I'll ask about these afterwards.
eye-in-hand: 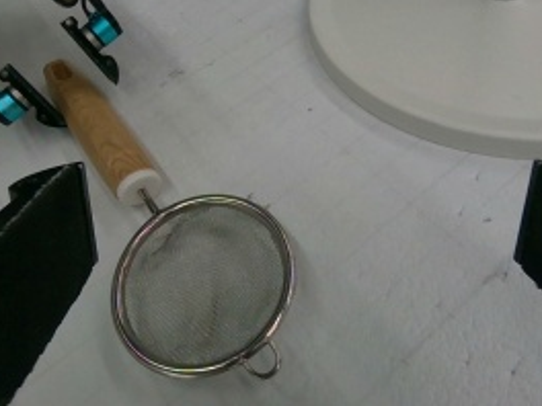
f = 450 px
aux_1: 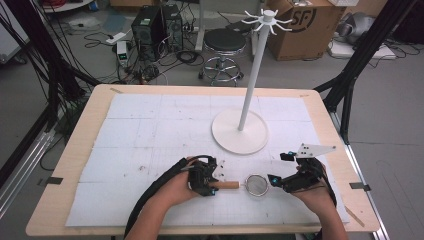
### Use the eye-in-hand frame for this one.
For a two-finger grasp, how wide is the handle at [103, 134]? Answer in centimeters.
2.4 cm

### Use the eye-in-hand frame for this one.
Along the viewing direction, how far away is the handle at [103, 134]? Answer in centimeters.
21.0 cm

